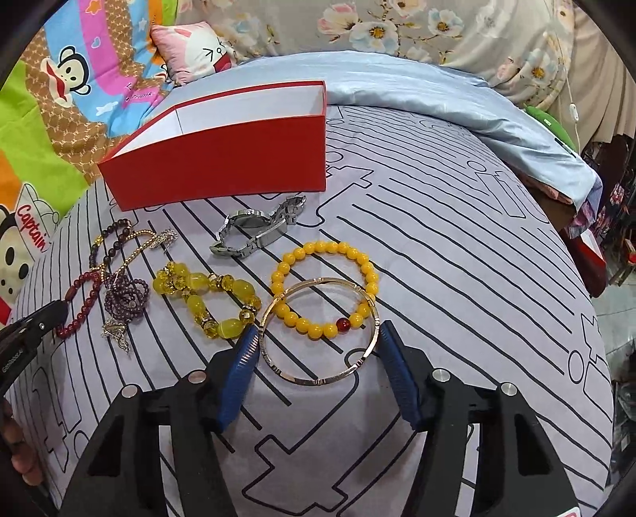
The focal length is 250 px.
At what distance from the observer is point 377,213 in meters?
0.181

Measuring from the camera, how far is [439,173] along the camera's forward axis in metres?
0.218

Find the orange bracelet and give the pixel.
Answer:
(318, 248)

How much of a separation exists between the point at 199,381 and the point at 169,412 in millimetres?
16

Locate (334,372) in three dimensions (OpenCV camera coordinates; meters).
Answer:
(0.008, 0.051, 0.112)

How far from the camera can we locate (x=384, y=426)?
9.3cm

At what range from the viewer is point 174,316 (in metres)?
0.132

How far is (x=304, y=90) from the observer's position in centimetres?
26.8

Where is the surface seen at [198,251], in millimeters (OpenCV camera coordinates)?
(-89, -12, 165)

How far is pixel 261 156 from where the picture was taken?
0.562 ft

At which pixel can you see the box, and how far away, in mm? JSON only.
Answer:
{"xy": [223, 167], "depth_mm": 176}

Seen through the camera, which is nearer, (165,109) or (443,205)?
(443,205)

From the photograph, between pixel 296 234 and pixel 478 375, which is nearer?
pixel 478 375

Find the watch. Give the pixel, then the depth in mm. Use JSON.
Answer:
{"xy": [254, 230], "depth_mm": 174}

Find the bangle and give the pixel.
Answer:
(296, 379)

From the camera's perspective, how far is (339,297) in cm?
13.9

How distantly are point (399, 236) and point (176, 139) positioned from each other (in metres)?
0.186

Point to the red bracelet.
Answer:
(80, 310)

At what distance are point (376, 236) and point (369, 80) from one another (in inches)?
18.95

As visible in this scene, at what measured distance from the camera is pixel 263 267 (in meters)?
0.154

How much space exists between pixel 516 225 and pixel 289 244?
0.202 metres

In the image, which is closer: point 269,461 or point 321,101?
point 269,461
